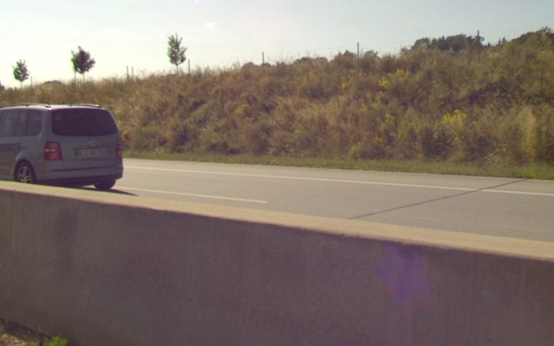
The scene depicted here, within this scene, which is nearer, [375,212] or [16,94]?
[375,212]

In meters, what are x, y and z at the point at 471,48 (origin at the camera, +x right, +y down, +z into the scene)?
(6.98, -4.34, 23.04)

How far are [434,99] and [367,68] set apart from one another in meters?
4.54

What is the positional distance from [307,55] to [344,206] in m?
18.8

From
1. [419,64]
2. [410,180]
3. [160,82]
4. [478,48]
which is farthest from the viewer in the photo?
[160,82]

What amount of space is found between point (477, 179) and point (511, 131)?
5698mm

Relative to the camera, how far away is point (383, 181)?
1357 centimetres

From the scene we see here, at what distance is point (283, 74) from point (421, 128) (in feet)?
32.0

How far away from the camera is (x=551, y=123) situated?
1863cm

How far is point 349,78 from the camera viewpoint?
2516 cm

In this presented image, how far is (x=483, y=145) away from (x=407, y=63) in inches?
261

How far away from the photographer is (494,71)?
21.3 m

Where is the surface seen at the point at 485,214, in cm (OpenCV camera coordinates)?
(278, 52, 877)

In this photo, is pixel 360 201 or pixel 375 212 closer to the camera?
pixel 375 212

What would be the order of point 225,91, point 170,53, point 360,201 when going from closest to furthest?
1. point 360,201
2. point 225,91
3. point 170,53

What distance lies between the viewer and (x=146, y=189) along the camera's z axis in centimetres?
889

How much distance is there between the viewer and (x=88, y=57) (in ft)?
160

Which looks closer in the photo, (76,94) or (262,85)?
(262,85)

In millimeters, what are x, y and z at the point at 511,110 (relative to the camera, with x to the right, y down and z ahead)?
(7238, -1884, 20106)

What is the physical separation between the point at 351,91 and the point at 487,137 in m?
6.89

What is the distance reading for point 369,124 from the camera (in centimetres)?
2167

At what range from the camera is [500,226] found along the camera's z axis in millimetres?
7679

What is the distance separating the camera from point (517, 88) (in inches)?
800
